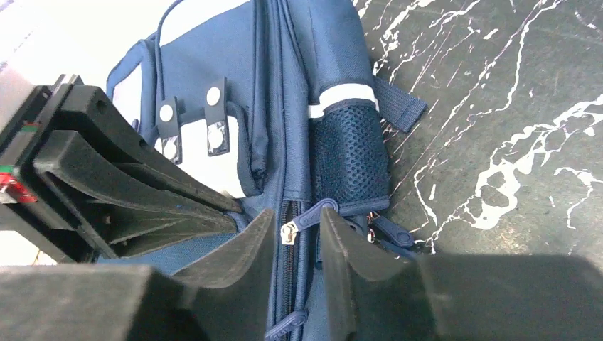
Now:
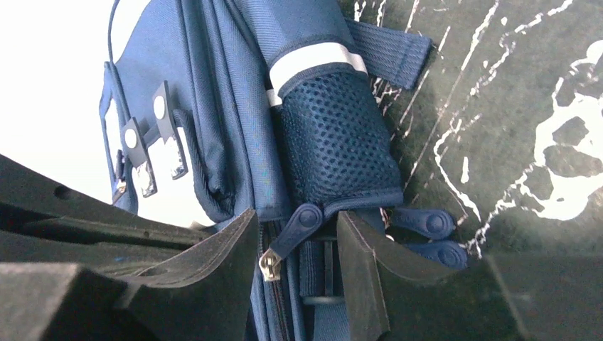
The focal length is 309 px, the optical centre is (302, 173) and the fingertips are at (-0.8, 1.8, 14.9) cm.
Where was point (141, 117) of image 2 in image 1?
[180, 98]
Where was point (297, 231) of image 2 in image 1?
[316, 215]
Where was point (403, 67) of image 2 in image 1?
[404, 116]
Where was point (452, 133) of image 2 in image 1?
[428, 167]
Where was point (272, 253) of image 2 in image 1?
[292, 224]
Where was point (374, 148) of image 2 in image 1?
[378, 164]
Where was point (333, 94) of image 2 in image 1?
[365, 120]
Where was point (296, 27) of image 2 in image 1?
[349, 69]
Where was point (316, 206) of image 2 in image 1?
[335, 201]
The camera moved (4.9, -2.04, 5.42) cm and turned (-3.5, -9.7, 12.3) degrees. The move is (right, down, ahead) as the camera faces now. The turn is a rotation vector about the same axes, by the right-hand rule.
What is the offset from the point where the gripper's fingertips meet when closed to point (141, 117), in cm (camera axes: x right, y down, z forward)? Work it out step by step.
In image 1: (180, 98)
Lens distortion: small
Without the rotation = (180, 98) rotated by (3.5, 9.7, -12.3) degrees = (221, 104)
Shift in x = 221 − 141 = 80 px
Pixels from centre = 221 − 302 = -81 px
Depth = (focal length × move right − pixels from centre × move ahead) / shift = (309 × 4.9 − (-81) × 5.42) / 80 = (1514.1 − (-439.02)) / 80 = 1953.12 / 80 = 24.4 cm
Right of the camera = (x − centre x) × depth / focal length = (141 − 302) × 24.4 / 309 = -12.7 cm
Down from the camera = (y − centre y) × depth / focal length = (117 − 173) × 24.4 / 309 = -4.4 cm
From the fingertips = (right, down, depth) − fingertips = (-12.7, -4.4, 24.4) − (-0.8, 1.8, 14.9) = (-11.9, -6.2, 9.5) cm
Between the fingers? no
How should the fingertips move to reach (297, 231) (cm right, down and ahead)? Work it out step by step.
In image 1: (316, 215)
Lens distortion: small
Without the rotation = (316, 215) rotated by (3.5, 9.7, -12.3) degrees = (376, 187)
Shift in x = 376 − 297 = 79 px
Pixels from centre = 376 − 302 = 74 px
Depth = (focal length × move right − pixels from centre × move ahead) / shift = (309 × 4.9 − 74 × 5.42) / 79 = (1514.1 − 401.08) / 79 = 1113.02 / 79 = 14.1 cm
Right of the camera = (x − centre x) × depth / focal length = (297 − 302) × 14.1 / 309 = -0.2 cm
Down from the camera = (y − centre y) × depth / focal length = (231 − 173) × 14.1 / 309 = 2.6 cm
From the fingertips = (right, down, depth) − fingertips = (-0.2, 2.6, 14.1) − (-0.8, 1.8, 14.9) = (0.6, 0.8, -0.8) cm
Between the fingers? yes
